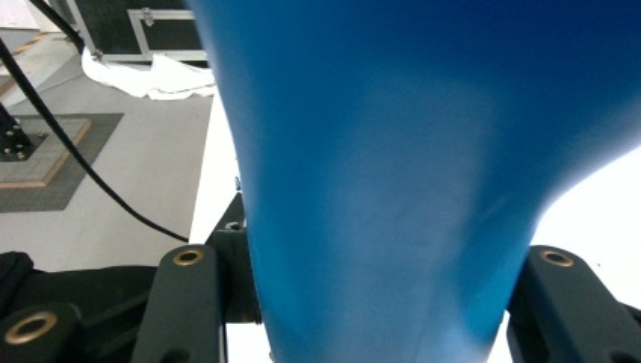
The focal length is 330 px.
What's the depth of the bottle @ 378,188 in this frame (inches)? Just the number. 1.8
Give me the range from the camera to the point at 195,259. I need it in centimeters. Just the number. 7.4
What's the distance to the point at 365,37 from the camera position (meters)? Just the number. 0.034
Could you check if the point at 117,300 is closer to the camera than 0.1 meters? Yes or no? no
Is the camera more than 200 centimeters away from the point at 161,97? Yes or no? no
